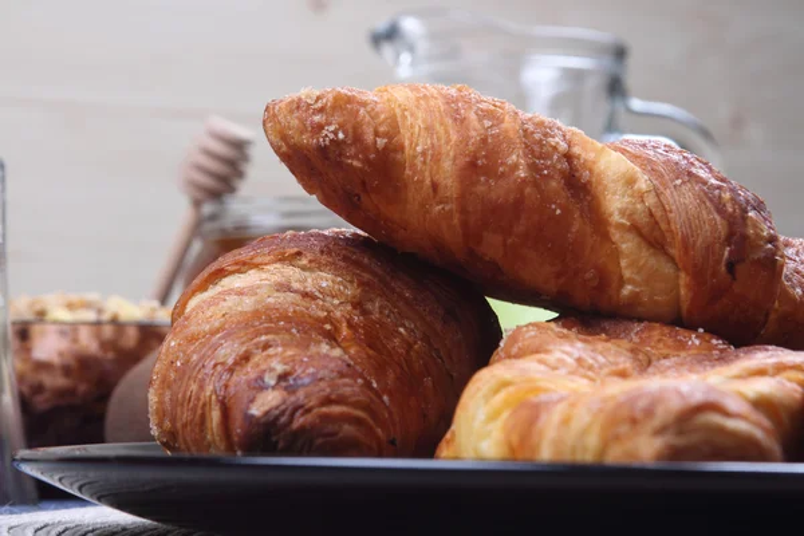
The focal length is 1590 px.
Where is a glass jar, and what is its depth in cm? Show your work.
Pixel: (253, 224)
Opposite edges: (197, 240), (323, 205)
Span in the image = √((323 − 197)² + (240 − 205)²) = 131 px
Actual span ≈ 5.4 cm
Depth = focal length × actual span ÷ span in the image = 1590 × 5.4 ÷ 131 = 65.5 cm
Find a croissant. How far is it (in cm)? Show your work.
Pixel: (318, 350)
Opposite edges: (152, 374), (497, 328)
Span in the image = √((497 − 152)² + (374 − 328)²) = 348 px
Actual span ≈ 9.0 cm
Depth = focal length × actual span ÷ span in the image = 1590 × 9.0 ÷ 348 = 41.1 cm
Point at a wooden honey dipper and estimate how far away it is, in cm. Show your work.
Pixel: (205, 186)
Opposite edges: (157, 300), (232, 122)
Span in the image = √((232 − 157)² + (300 − 122)²) = 193 px
Actual span ≈ 8.2 cm
Depth = focal length × actual span ÷ span in the image = 1590 × 8.2 ÷ 193 = 67.6 cm
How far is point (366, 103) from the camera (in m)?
0.422
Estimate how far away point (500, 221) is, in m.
0.417
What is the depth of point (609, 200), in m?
0.421
